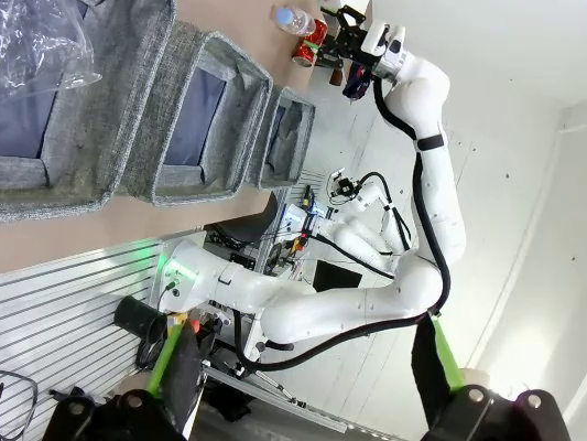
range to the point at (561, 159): 3.113 m.
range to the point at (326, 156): 3.865 m.
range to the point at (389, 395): 3.597 m.
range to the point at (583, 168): 2.630 m.
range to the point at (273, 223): 1.971 m.
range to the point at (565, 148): 3.071 m.
